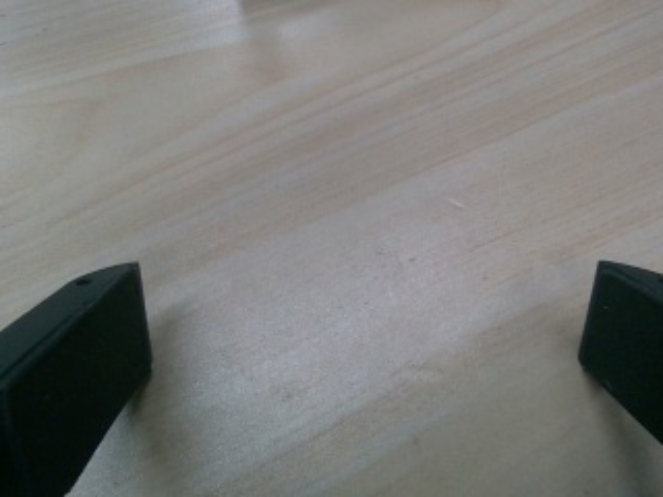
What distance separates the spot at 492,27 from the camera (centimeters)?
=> Depth: 18.6 cm.
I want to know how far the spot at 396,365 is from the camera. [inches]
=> It's roughly 5.0 in from the lens.
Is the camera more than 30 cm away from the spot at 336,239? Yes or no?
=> No.
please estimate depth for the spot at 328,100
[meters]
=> 0.169 m from the camera.
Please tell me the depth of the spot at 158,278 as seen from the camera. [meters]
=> It's 0.138 m away.
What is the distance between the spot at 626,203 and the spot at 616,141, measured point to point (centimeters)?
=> Approximately 2.6 cm.
